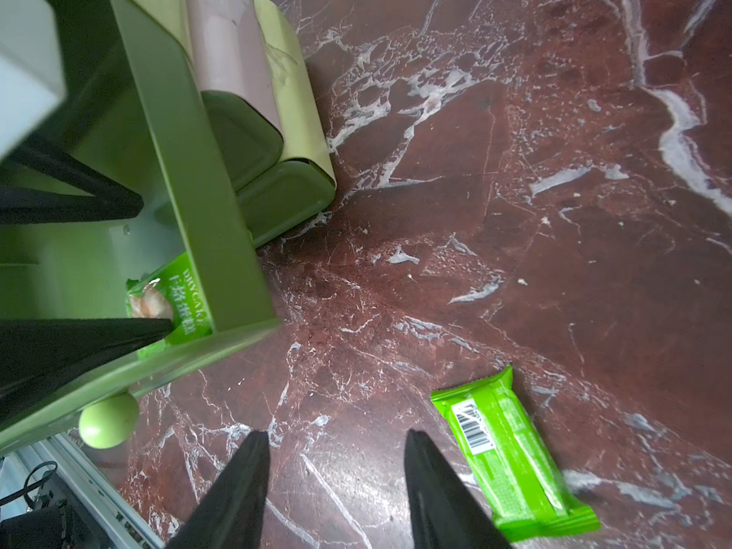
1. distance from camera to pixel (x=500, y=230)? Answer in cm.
22.6 cm
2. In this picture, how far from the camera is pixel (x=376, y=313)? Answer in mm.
254 mm
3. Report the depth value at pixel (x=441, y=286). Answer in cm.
23.6 cm
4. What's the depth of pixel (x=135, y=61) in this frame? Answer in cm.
10.5 cm
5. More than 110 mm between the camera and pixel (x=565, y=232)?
Yes
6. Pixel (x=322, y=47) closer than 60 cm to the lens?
Yes
